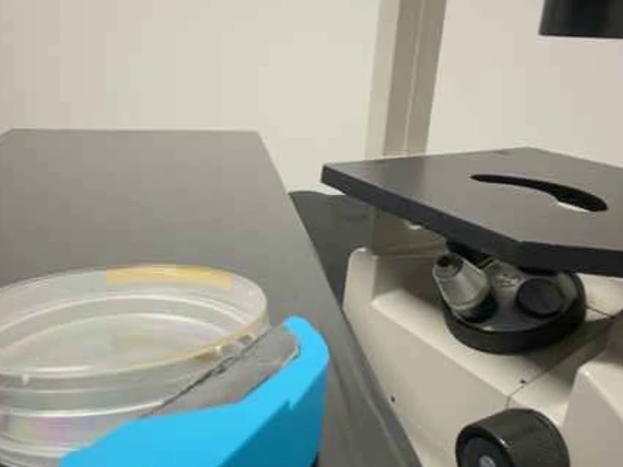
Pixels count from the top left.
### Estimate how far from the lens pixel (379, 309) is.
43.4 cm

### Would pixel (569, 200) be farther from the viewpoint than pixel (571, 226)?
yes

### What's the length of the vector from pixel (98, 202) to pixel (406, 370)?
22.6 cm

